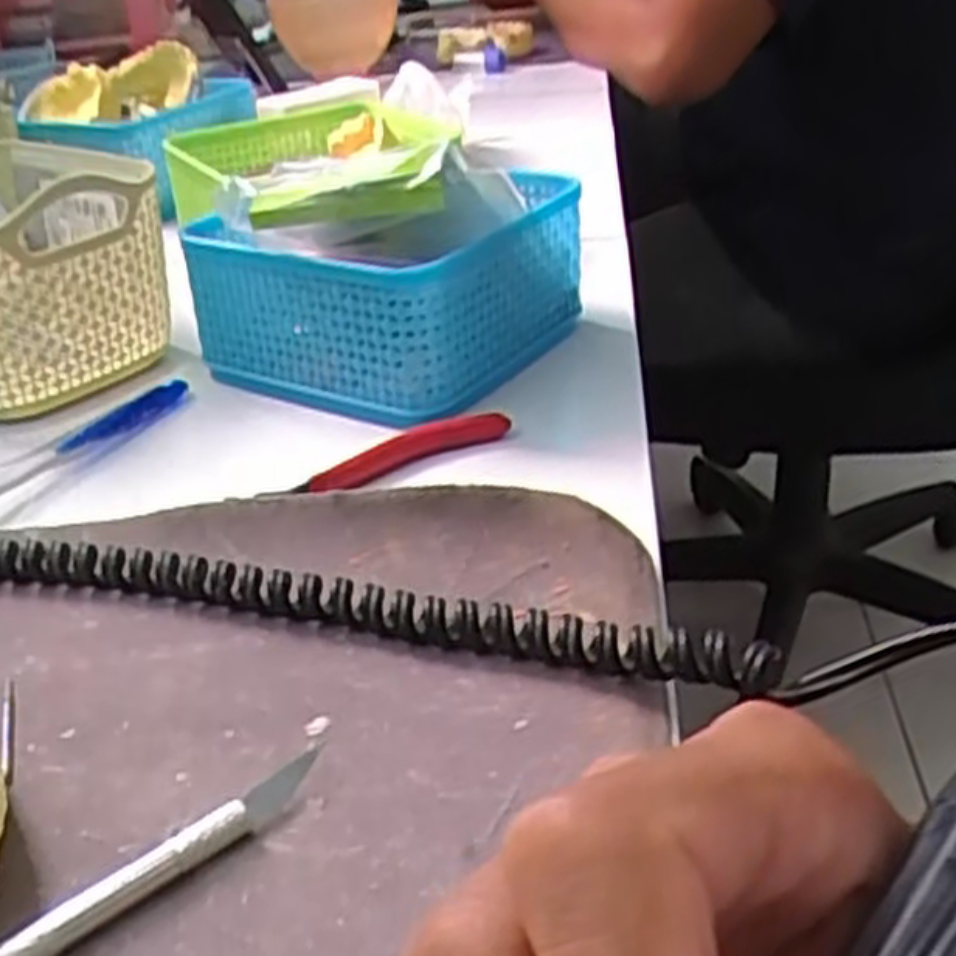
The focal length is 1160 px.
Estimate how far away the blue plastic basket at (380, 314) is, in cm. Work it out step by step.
Endpoints: (197, 332), (581, 277)
Actual size ≈ 16.6 cm
Size in the image = √((581 − 197)² + (332 − 277)²) = 388 px
Depth = focal length × actual size ÷ size in the image = 1160 × 16.6 ÷ 388 = 49.6 cm
